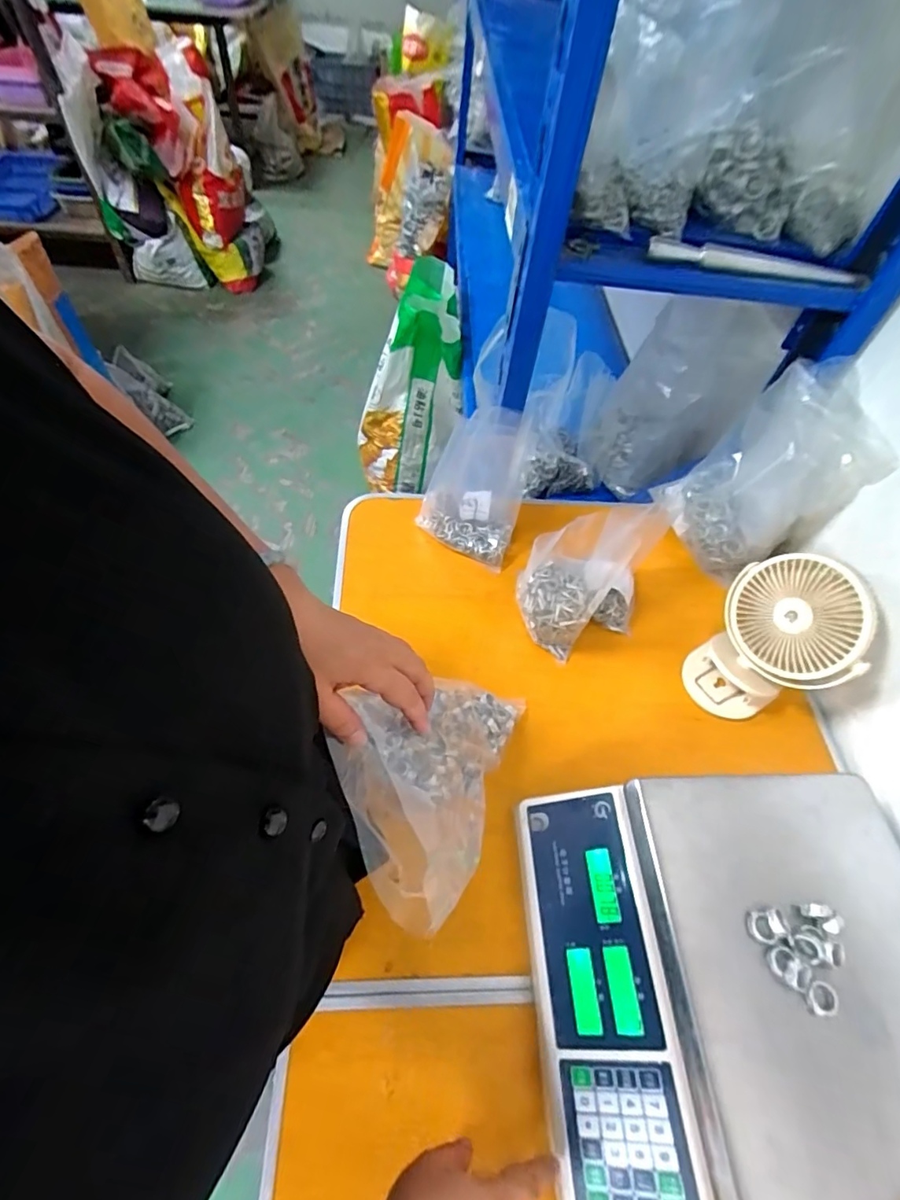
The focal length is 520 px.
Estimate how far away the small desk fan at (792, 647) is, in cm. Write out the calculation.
Endpoints: (681, 667), (869, 667)
True span ≈ 21.0 cm
Span in the image = 869 − 681 = 188 px
Depth = focal length × true span / span in the image = 520 × 21.0 / 188 = 58.1 cm
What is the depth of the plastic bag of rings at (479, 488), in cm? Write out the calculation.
Endpoints: (508, 409), (456, 552)
True span ≈ 20.3 cm
Span in the image = √((508 − 456)² + (552 − 409)²) = 152 px
Depth = focal length × true span / span in the image = 520 × 20.3 / 152 = 69.4 cm
